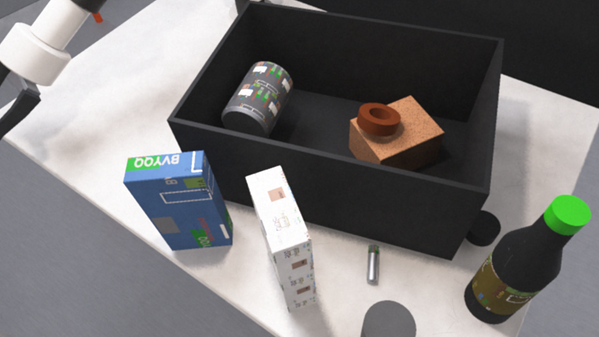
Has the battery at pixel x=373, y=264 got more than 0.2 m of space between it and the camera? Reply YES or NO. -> YES
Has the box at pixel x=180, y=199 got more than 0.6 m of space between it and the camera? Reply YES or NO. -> NO
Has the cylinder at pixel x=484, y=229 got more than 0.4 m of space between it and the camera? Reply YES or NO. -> YES
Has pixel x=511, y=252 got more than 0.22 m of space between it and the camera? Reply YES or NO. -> YES
